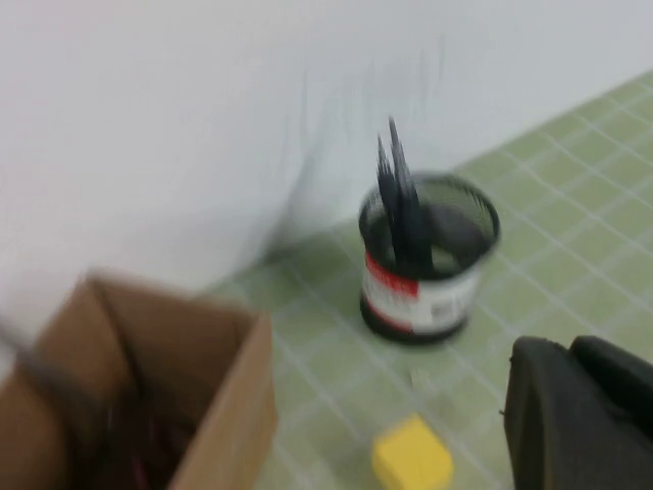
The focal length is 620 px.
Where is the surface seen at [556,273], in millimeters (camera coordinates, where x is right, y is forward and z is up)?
(185, 494, -11)

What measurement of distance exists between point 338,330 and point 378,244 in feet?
0.290

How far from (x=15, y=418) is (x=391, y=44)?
0.319m

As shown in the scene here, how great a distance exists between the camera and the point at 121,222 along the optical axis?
1.327ft

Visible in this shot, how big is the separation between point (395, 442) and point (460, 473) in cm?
5.7

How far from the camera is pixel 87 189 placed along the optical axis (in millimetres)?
369

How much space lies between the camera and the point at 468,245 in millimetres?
406

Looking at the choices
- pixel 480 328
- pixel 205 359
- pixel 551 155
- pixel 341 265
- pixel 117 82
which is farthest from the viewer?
pixel 551 155

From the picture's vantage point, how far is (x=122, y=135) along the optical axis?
356mm

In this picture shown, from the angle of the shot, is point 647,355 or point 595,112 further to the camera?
point 595,112

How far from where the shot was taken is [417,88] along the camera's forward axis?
0.468 m

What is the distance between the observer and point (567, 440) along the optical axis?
75 mm

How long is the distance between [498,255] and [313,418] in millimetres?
205

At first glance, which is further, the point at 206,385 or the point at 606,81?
the point at 606,81

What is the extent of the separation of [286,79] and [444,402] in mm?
241

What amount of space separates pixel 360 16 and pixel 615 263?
0.282m

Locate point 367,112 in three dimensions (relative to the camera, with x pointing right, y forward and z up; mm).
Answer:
(33, 458, 108)

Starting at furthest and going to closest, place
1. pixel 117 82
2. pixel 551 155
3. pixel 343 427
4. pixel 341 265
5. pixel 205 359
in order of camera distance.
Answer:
pixel 551 155 > pixel 341 265 > pixel 343 427 > pixel 205 359 > pixel 117 82

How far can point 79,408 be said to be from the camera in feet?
1.171

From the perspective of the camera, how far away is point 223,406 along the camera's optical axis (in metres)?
0.288

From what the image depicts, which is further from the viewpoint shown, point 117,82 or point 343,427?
point 343,427

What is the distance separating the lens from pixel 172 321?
352 mm

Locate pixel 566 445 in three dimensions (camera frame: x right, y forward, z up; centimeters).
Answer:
(2.9, 7.3, -2.2)
